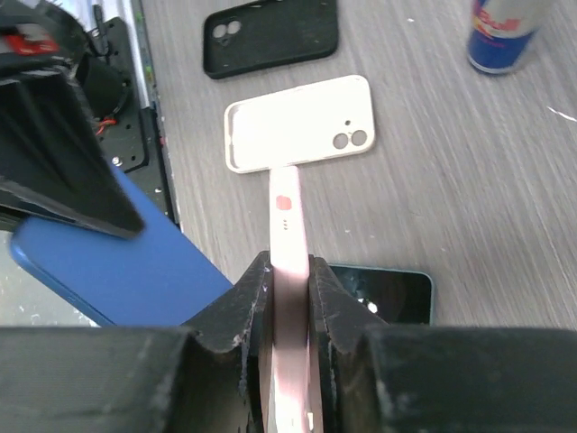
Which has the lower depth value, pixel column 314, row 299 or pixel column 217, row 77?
Pixel column 314, row 299
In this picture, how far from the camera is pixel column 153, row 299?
190 mm
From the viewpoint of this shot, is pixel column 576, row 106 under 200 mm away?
No
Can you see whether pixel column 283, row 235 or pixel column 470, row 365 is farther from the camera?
Pixel column 283, row 235
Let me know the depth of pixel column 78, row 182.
169 mm
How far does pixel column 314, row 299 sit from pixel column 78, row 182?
125 mm
